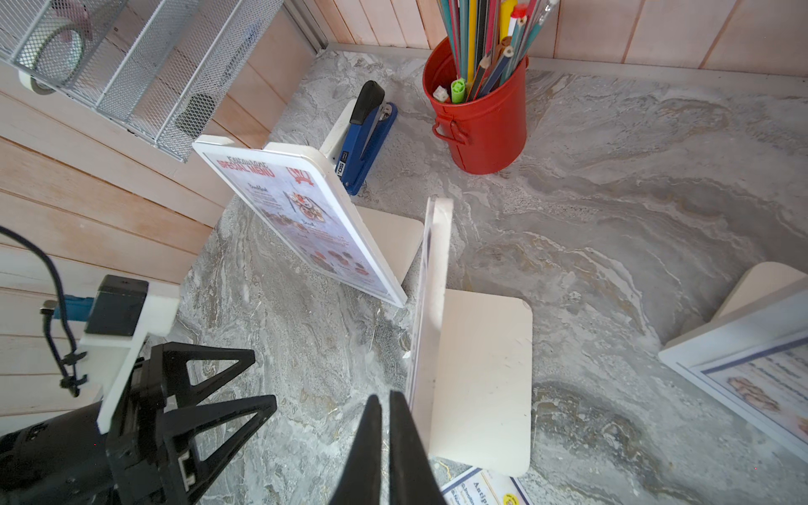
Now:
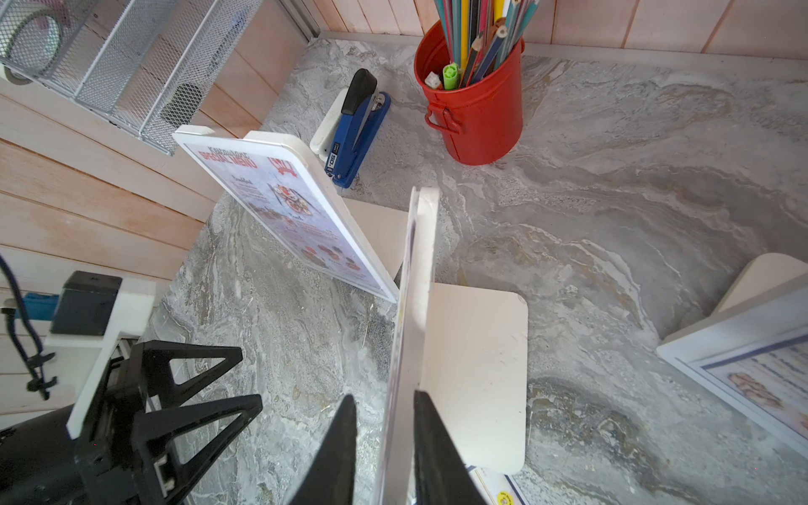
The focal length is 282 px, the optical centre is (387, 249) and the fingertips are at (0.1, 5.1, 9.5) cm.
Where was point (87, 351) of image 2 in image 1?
[116, 351]
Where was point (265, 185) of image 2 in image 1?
[281, 193]
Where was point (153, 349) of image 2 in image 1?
[172, 350]
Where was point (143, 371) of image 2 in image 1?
[163, 371]
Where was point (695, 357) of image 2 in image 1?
[696, 362]
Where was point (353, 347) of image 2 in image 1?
[360, 351]
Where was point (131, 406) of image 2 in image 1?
[154, 404]
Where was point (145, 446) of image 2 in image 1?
[171, 441]
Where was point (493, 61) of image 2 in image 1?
[500, 77]
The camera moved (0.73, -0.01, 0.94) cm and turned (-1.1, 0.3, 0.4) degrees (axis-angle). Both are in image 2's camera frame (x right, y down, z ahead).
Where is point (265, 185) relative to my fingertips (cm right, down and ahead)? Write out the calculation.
Same point in image 1: (281, 193)
Lens distortion: small
Without the rotation = (281, 193) rotated by (1.1, -0.3, -0.4) degrees = (278, 188)
Parallax in x = 278 - 265 = 13 px
Pixels from centre = 278 - 387 = -109 px
Depth = (focal length · move right - pixels from centre · move ahead) / parallax = (282 · 0.73 - (-109) · 0.94) / 13 = (205.86 - (-102.46)) / 13 = 308.32 / 13 = 23.7 cm
Right of the camera ≈ -10.2 cm
Down from the camera ≈ -5.0 cm
From the fingertips = (right, down, depth) - fingertips = (-10.2, -5.0, 23.7) - (0.1, 5.1, 9.5) = (-10.3, -10.1, 14.2) cm
Between the fingers? no
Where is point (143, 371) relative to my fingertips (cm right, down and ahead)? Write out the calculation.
Same point in image 1: (163, 371)
Lens distortion: small
Without the rotation = (163, 371) rotated by (1.1, -0.3, -0.4) degrees = (163, 367)
Parallax in x = 163 - 143 = 20 px
Pixels from centre = 163 - 387 = -224 px
Depth = (focal length · move right - pixels from centre · move ahead) / parallax = (282 · 0.73 - (-224) · 0.94) / 20 = (205.86 - (-210.56)) / 20 = 416.42 / 20 = 20.8 cm
Right of the camera ≈ -18.0 cm
Down from the camera ≈ 8.5 cm
From the fingertips = (right, down, depth) - fingertips = (-18.0, 8.5, 20.8) - (0.1, 5.1, 9.5) = (-18.1, 3.4, 11.3) cm
Between the fingers? no
